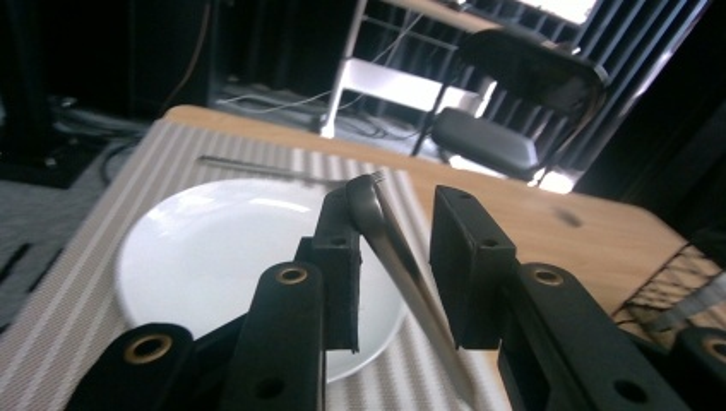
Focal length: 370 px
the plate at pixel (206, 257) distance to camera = 279mm
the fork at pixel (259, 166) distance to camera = 397mm
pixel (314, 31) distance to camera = 2020mm
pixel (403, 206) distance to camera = 427mm
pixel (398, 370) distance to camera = 253mm
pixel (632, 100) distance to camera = 2117mm
